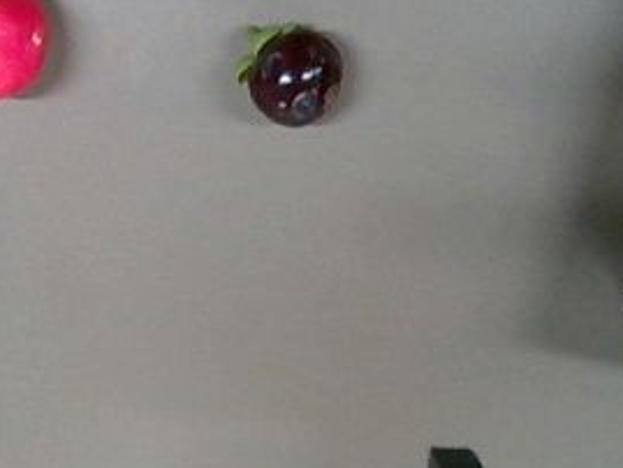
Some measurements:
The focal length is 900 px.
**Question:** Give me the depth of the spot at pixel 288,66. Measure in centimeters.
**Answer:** 53.2

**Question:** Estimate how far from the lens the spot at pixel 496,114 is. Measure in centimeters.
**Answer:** 59.3

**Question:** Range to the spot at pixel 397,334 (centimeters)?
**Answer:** 63.6

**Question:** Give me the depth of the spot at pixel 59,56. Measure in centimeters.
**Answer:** 58.0

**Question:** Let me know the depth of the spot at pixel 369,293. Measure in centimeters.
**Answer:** 62.7

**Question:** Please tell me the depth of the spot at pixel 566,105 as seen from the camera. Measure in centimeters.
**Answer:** 59.2

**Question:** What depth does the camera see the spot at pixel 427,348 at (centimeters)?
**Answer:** 63.9

